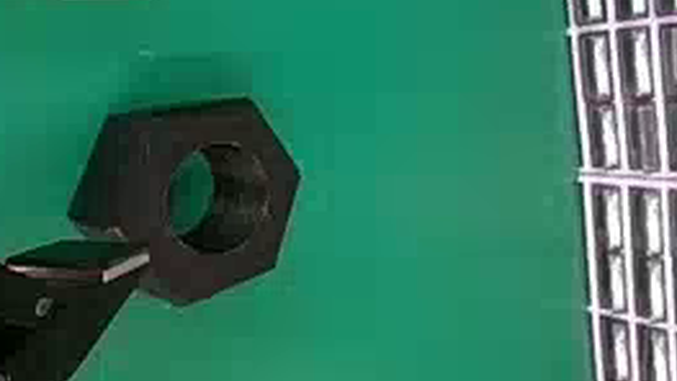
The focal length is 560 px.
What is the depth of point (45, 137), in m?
0.241
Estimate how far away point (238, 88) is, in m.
0.311
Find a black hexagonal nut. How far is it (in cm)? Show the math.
Pixel: (225, 250)
Edges: (73, 220), (295, 190)
Span in the image = sqrt((295 - 73)**2 + (220 - 190)**2) = 224 px
True span ~ 9.9 cm
Depth = focal length * true span / span in the image = 560 * 9.9 / 224 = 24.8 cm
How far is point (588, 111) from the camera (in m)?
0.622
